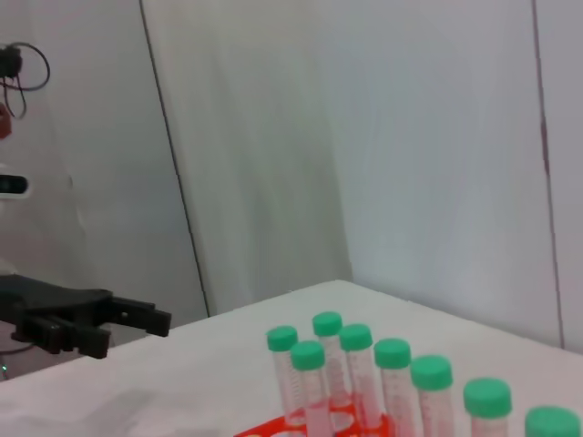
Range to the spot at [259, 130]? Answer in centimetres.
About 124.8 cm from the camera.
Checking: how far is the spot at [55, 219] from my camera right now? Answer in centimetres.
It's 176.1 cm away.
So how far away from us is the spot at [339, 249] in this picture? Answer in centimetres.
It's roughly 109.0 cm from the lens.
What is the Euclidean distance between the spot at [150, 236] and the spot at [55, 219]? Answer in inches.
Best guess: 11.6 in.
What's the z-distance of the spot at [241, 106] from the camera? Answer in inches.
Estimated at 50.8 in.
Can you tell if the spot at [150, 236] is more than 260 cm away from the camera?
No
